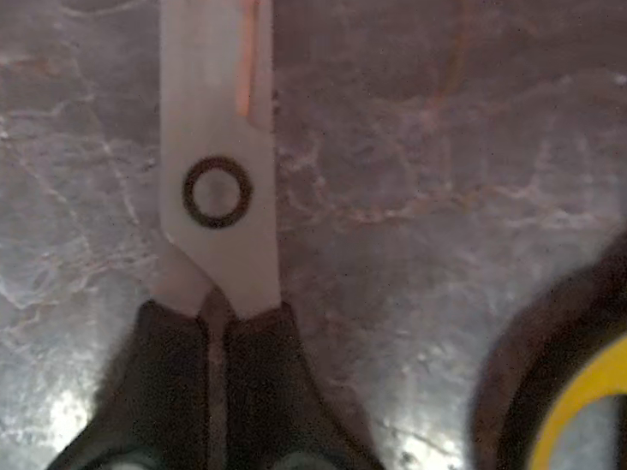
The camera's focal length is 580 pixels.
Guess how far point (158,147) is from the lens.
9.9 cm

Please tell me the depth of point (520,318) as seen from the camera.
11.0 cm

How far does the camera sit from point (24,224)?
9.8 cm

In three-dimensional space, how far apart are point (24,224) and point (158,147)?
2.8 cm

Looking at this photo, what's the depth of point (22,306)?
10.1 cm

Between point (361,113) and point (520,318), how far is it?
4.4 cm

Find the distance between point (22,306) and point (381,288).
6.6 cm

